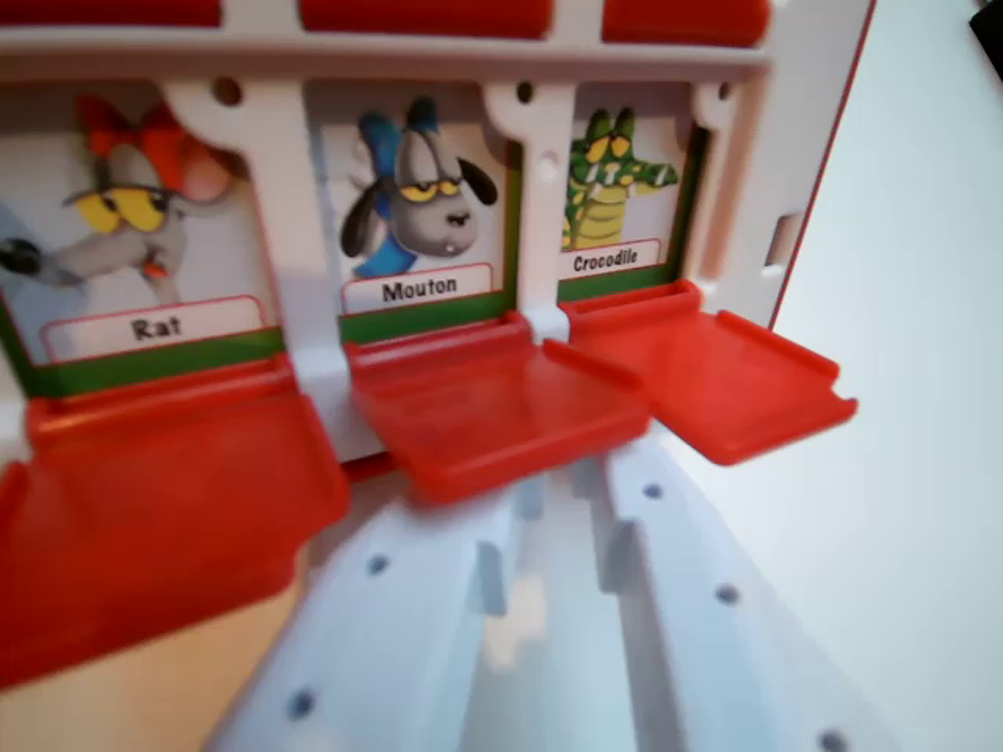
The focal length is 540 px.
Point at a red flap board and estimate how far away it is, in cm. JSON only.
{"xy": [740, 390], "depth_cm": 6.6}
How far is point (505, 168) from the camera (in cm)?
7.2
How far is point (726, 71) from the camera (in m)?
0.071
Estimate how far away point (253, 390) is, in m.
0.062
